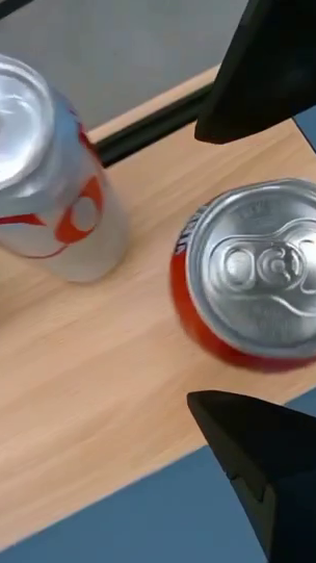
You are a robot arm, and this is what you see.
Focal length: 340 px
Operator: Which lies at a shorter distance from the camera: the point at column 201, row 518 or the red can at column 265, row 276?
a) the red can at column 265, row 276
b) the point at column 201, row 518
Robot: a) the red can at column 265, row 276
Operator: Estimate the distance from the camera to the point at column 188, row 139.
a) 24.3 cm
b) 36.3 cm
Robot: a) 24.3 cm
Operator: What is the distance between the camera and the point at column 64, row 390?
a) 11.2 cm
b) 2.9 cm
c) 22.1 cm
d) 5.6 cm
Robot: c) 22.1 cm
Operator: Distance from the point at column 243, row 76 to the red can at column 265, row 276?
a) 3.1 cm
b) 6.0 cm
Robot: b) 6.0 cm
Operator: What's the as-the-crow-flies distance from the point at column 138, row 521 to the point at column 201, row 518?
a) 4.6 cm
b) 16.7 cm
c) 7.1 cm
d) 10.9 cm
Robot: a) 4.6 cm
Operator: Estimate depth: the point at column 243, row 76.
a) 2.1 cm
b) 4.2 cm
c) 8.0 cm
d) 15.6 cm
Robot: c) 8.0 cm
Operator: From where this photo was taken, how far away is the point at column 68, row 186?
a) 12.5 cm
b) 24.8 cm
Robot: a) 12.5 cm
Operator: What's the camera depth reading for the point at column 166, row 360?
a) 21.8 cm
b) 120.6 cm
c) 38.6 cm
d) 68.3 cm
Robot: a) 21.8 cm
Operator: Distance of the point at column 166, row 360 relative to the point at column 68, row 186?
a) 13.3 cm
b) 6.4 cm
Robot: a) 13.3 cm
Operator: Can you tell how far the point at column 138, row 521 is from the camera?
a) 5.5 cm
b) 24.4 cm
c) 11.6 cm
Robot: b) 24.4 cm
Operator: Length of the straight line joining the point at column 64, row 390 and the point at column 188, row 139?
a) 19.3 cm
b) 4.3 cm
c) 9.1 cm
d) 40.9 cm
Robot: a) 19.3 cm
